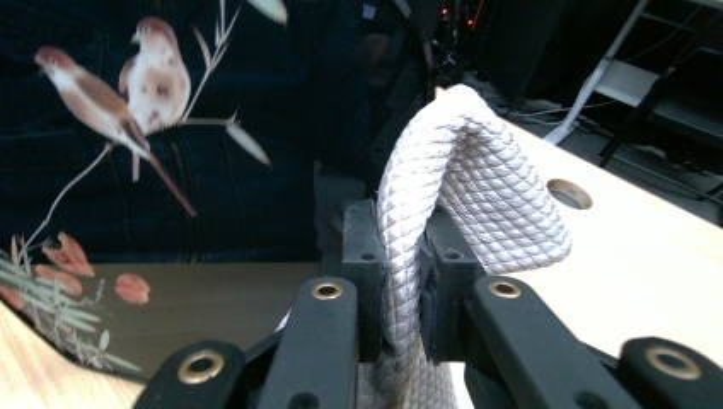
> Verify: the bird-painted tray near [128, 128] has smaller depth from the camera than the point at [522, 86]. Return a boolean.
true
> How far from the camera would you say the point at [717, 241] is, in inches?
~14.8 inches
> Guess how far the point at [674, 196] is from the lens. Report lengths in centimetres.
~155.0 centimetres
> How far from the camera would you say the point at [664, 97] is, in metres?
~1.301 metres
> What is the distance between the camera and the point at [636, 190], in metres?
~0.423 metres
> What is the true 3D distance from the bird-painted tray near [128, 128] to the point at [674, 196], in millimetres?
~2000 millimetres
